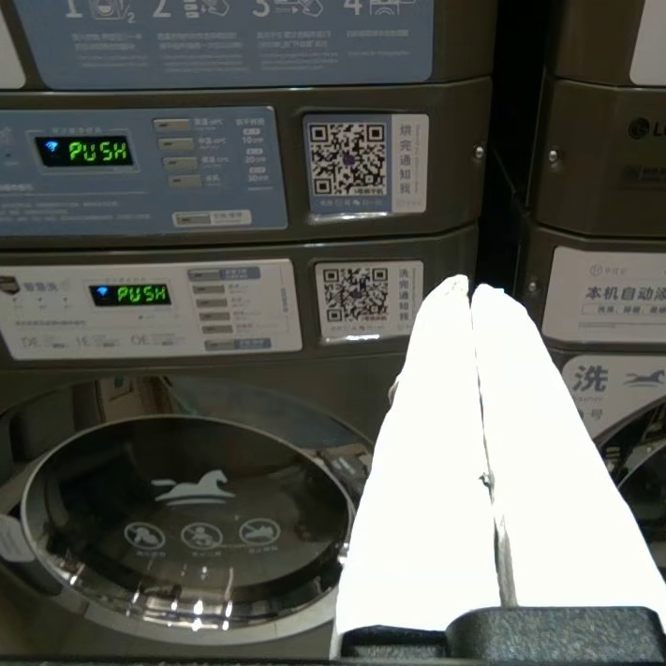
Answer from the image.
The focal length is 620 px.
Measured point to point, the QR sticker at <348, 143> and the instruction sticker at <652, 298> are 12.8 in apart.
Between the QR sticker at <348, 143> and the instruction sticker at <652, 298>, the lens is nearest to the QR sticker.
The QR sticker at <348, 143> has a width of 2.5 in.
